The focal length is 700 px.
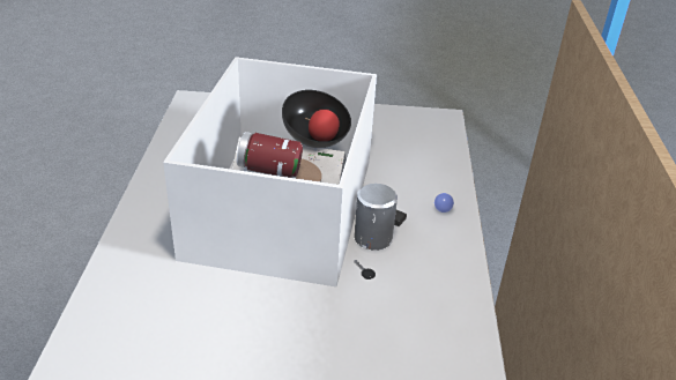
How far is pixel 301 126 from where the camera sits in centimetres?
138.4

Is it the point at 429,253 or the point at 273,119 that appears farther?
the point at 273,119

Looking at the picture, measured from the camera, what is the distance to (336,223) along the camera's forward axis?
115.3 centimetres

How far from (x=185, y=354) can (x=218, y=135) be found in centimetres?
47.3

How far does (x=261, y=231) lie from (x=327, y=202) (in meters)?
0.140

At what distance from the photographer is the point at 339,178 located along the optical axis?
1.317 metres

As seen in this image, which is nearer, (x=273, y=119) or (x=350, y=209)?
(x=350, y=209)

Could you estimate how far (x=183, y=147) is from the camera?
1205mm

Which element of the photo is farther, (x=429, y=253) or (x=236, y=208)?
(x=429, y=253)

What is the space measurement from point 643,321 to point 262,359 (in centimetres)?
59.8

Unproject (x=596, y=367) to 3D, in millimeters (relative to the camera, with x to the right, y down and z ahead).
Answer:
(471, 324, 1275)

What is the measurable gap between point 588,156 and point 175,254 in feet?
2.725

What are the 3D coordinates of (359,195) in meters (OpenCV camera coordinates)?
(0.040, 0.011, 1.276)

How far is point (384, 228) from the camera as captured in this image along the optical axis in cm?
128.7

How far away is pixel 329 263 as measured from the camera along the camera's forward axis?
3.969ft

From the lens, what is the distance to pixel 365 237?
1.303 meters

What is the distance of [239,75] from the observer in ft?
4.842
